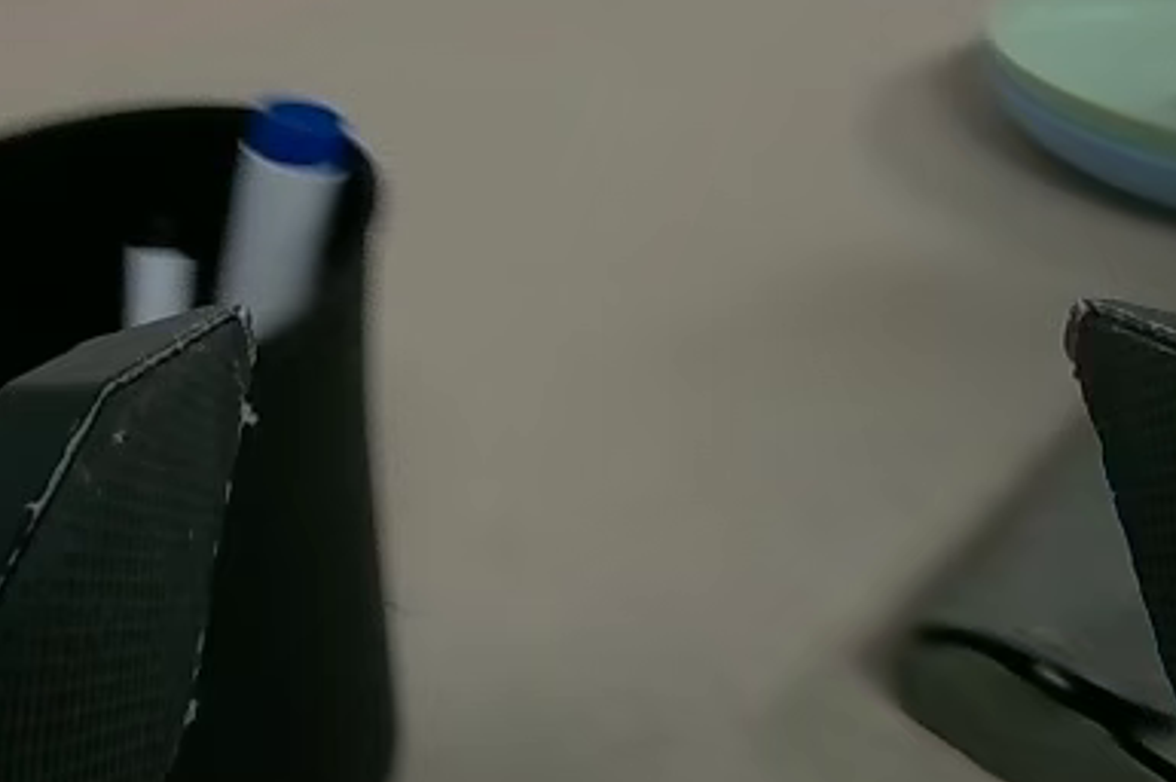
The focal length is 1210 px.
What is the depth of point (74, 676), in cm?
6.8
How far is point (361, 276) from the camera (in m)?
0.176
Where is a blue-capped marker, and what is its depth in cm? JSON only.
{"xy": [294, 145], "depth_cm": 17.6}
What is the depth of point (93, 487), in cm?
7.1
